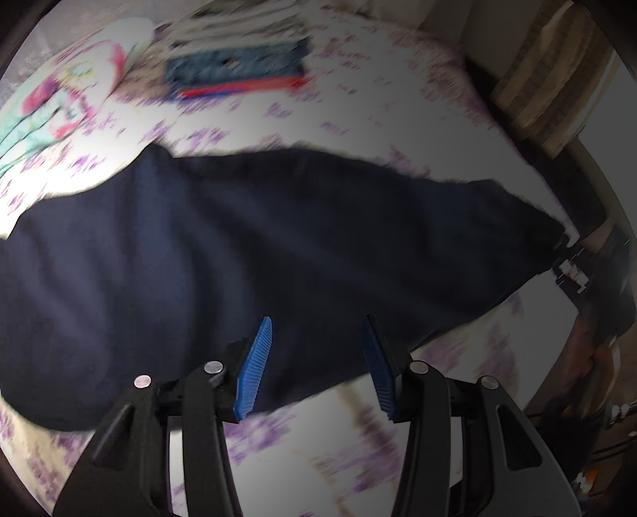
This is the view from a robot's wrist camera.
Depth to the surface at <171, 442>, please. ~10.7cm
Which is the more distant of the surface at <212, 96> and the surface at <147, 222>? the surface at <212, 96>
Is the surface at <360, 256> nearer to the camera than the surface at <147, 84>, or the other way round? the surface at <360, 256>
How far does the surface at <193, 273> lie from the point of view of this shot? ~14.8cm
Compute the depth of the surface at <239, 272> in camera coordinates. ~15.7cm
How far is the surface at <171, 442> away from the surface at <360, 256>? ~19.2cm
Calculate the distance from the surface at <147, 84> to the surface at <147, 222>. ~37.0cm
